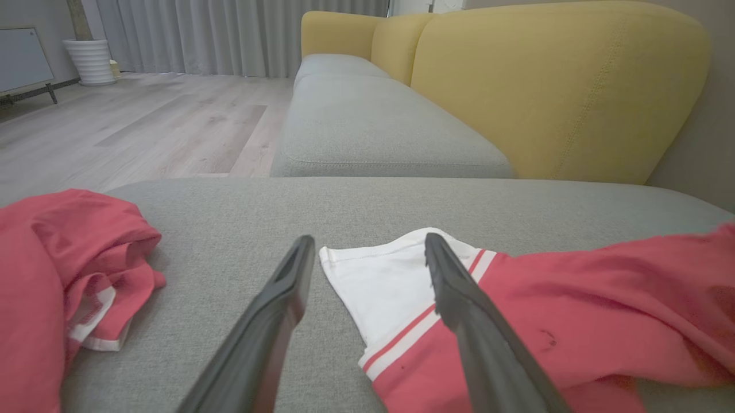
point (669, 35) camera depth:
47.5 centimetres
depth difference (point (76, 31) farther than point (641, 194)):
175.5 centimetres
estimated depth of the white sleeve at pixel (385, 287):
23.0 centimetres
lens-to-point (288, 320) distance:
7.9 centimetres
